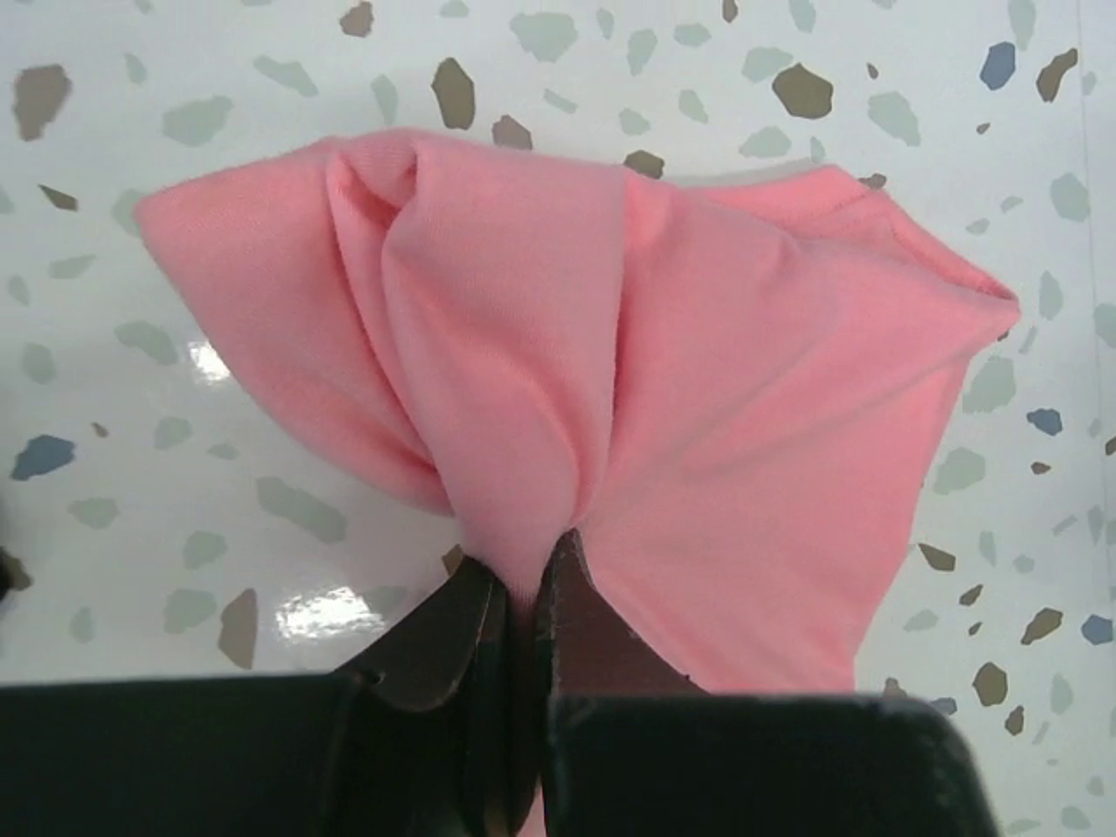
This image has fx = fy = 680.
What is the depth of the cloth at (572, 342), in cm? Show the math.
Actual span: about 23.7 cm
Endpoints: (203, 178), (915, 494)
Apparent span = sqrt((915 - 203)^2 + (494 - 178)^2) = 779 px
Depth = focal length * actual span / apparent span = 680 * 23.7 / 779 = 20.7 cm
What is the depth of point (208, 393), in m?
0.21
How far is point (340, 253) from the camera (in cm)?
17.7
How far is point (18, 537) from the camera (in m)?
0.21
